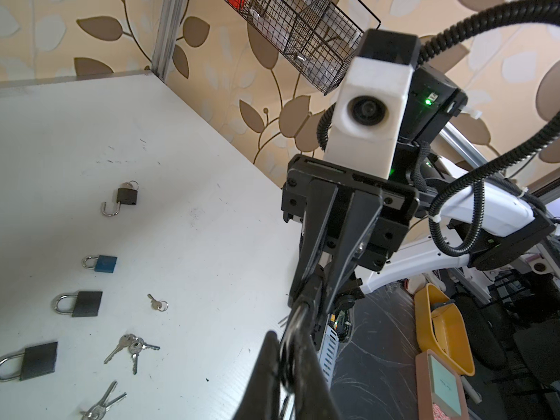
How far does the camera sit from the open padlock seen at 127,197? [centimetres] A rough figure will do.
approx. 46 centimetres
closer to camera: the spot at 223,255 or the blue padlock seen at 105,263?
the blue padlock seen at 105,263
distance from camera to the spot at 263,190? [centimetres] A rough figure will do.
approx. 70 centimetres
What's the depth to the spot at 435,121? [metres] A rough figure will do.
approx. 0.21 metres
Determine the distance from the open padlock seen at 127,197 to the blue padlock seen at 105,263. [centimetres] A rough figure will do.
approx. 13 centimetres
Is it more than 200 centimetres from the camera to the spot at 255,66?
nope
